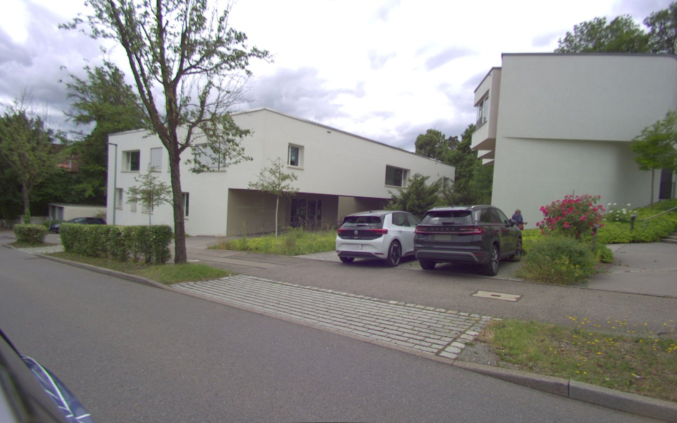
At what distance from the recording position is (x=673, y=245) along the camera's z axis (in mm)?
12710

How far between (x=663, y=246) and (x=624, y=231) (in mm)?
1213

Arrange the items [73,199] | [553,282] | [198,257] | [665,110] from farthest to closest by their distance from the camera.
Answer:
[73,199], [665,110], [198,257], [553,282]

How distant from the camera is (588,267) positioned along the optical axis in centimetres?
765

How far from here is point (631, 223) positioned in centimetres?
1446

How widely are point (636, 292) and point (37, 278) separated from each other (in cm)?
1324

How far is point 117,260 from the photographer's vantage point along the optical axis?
11.0m

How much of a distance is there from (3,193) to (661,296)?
160 ft

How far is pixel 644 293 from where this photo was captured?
6392 millimetres

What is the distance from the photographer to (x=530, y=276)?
25.2 ft

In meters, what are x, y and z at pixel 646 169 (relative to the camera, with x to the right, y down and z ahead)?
(13.58, -1.74, 15.26)

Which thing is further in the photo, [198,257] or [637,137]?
[637,137]

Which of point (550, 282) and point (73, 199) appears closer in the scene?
point (550, 282)

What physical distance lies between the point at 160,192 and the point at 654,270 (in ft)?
79.8

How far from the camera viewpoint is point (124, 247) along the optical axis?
10.9 metres

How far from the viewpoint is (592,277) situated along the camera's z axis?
289 inches

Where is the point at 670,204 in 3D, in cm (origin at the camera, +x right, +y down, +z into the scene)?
(1545, -24, 1610)

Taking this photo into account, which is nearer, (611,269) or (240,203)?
(611,269)

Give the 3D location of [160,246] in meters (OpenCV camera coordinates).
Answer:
(-4.70, 0.96, 9.56)

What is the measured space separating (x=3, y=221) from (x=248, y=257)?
4618 centimetres

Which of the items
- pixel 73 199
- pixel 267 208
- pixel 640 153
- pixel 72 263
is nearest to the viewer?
pixel 72 263

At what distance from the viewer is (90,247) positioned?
12126 millimetres

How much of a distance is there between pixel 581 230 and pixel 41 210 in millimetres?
49088
